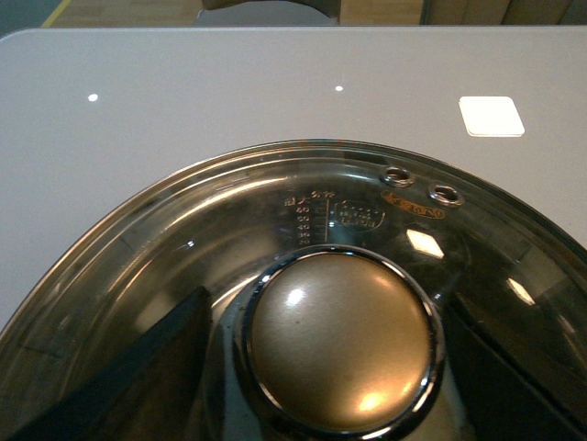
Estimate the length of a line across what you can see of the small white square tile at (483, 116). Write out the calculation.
True size ≈ 6.2 cm
Edge pixels: (462, 116), (518, 116)
Size in the image = 518 − 462 = 56 px
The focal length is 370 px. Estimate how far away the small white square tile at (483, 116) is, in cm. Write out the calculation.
Distance = focal length × true size ÷ size in the image = 370 × 6.2 ÷ 56 = 41.0 cm
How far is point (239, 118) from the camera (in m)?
0.423
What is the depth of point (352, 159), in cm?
18.1
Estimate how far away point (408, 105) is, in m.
0.427
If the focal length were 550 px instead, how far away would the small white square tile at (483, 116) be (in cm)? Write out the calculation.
Distance = focal length × true size ÷ size in the image = 550 × 6.2 ÷ 56 = 60.9 cm
